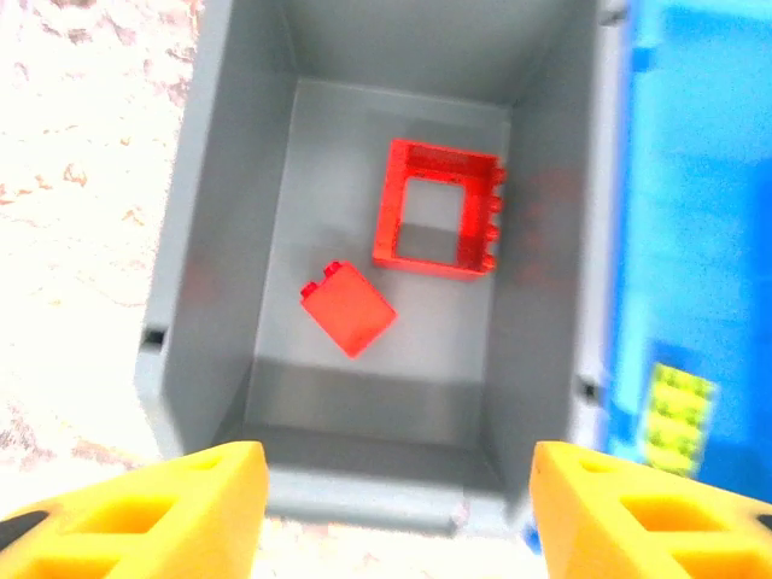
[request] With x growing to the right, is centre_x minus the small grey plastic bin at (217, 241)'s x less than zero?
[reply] no
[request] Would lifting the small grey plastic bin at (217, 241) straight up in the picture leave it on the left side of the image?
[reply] yes
